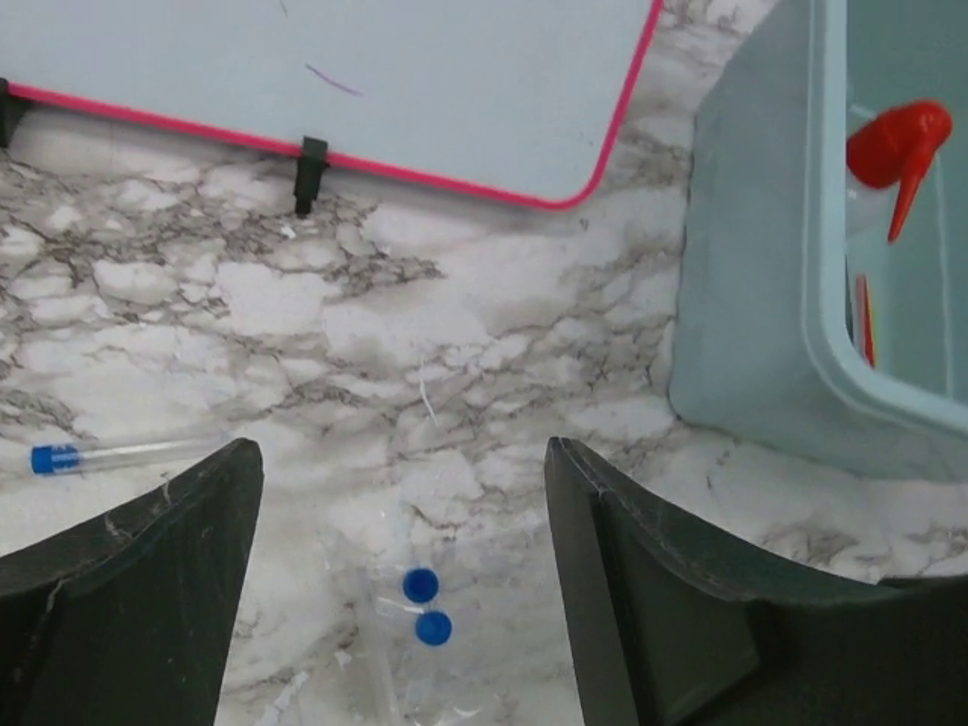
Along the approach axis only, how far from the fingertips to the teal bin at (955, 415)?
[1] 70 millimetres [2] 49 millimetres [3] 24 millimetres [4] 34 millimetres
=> 1
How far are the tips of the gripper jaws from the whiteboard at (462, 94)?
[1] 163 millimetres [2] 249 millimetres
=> 2
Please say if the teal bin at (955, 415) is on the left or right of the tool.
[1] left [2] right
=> 2
